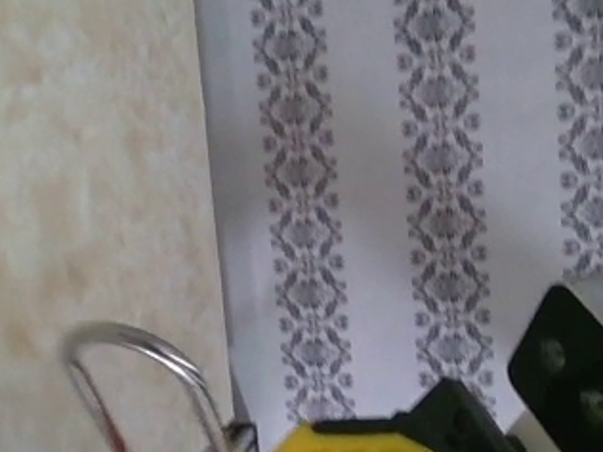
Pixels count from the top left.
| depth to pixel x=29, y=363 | 0.368 m |
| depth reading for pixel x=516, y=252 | 0.705 m |
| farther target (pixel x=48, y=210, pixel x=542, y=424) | Pixel x=48, y=210 |
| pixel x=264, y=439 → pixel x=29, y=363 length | 0.440 m |
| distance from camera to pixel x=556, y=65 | 0.685 m |
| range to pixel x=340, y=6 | 0.715 m |
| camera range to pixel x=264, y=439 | 0.769 m |
